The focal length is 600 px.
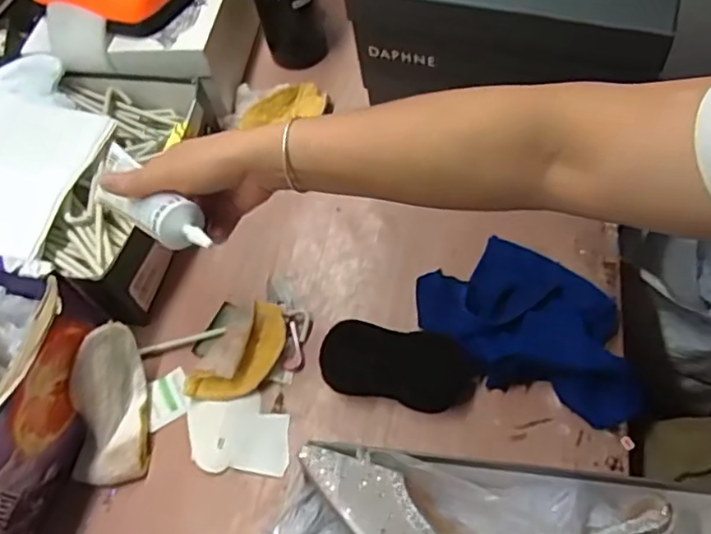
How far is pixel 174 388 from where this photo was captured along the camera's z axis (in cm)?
58.7

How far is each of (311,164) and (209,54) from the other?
1.117ft

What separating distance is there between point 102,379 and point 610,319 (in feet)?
1.473

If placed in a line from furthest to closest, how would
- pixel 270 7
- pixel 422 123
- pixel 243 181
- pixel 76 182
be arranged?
pixel 270 7, pixel 76 182, pixel 243 181, pixel 422 123

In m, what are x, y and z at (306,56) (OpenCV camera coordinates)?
(-0.065, -0.282, 0.779)

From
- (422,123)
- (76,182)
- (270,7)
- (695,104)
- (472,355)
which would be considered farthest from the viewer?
(270,7)

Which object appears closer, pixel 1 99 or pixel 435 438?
pixel 435 438

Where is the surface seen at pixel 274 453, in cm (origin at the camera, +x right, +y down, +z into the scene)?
(-6.8, 15.8, 54.8)

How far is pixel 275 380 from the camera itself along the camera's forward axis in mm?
578

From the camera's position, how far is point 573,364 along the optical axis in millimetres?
521

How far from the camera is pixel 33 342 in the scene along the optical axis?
470 millimetres

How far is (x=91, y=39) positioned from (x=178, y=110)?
0.120m

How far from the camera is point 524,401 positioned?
21.25 inches

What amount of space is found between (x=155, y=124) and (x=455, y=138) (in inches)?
17.57

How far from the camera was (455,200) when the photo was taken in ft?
1.337

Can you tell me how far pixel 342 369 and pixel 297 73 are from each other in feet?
1.360

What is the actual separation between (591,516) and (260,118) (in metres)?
0.520

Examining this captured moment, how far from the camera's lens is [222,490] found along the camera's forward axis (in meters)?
0.532

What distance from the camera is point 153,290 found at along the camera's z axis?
0.605 m

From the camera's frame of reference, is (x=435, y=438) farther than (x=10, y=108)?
No

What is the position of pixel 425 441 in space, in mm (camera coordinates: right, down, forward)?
(62, 147, 539)

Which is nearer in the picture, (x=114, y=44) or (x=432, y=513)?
(x=432, y=513)

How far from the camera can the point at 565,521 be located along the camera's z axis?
1.372ft
